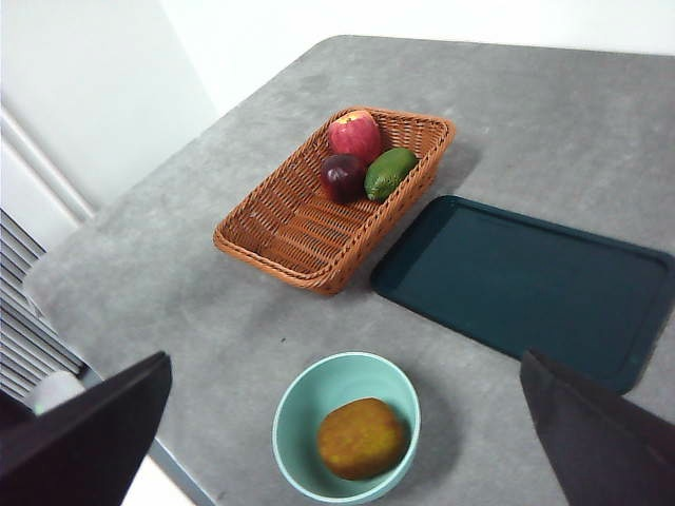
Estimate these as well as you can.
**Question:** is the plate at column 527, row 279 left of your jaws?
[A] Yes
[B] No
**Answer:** [B]

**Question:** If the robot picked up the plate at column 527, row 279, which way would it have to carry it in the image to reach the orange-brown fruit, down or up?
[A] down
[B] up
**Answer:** [A]

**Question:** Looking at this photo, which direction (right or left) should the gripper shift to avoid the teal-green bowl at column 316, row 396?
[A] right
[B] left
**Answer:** [A]

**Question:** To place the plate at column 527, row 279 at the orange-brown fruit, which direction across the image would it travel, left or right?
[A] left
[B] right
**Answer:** [A]

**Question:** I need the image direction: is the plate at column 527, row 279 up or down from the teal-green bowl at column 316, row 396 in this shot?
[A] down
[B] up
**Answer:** [B]

